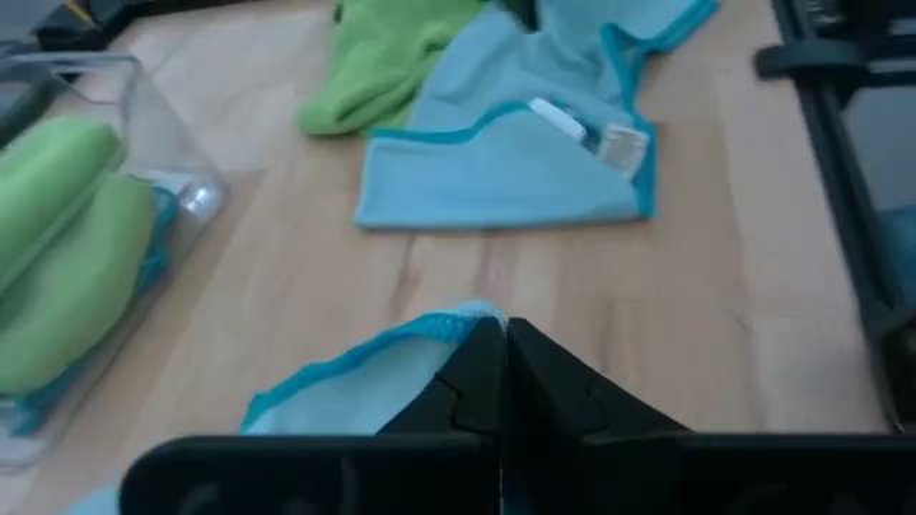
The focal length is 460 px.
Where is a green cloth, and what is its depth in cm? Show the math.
Pixel: (65, 301)
Edge pixels: (39, 256), (114, 323)
Size in pixels = √((114 − 39)² + (323 − 256)²) = 101 px
True size ≈ 6.1 cm
Depth = focal length × true size / size in pixels = 460 × 6.1 / 101 = 27.8 cm
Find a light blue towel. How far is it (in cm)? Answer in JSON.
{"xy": [481, 169], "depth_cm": 30.7}
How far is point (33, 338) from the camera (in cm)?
26.5
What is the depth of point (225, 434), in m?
0.253
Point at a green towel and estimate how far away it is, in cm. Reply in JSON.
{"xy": [55, 162], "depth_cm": 30.5}
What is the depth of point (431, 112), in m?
0.348
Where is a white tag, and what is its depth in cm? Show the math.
Pixel: (624, 142)
Edge pixels: (599, 143), (643, 159)
Size in pixels = √((643 − 599)² + (159 − 143)²) = 47 px
True size ≈ 2.7 cm
Depth = focal length × true size / size in pixels = 460 × 2.7 / 47 = 26.4 cm
